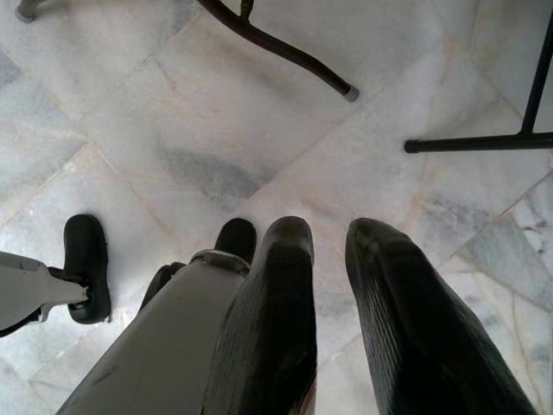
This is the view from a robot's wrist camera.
From the lens, pixel [369, 145] is about 26.0 inches away.
The camera sees pixel [447, 54] at a depth of 26.3 inches.
The camera depth at pixel [505, 169] is 26.4 inches.
In camera coordinates, pixel [30, 233] has a depth of 25.3 inches.
From where the picture was taken, pixel [153, 102] is about 25.5 inches away.
The camera depth at pixel [480, 53] is 26.3 inches.
The camera sees pixel [326, 169] at a depth of 25.8 inches.
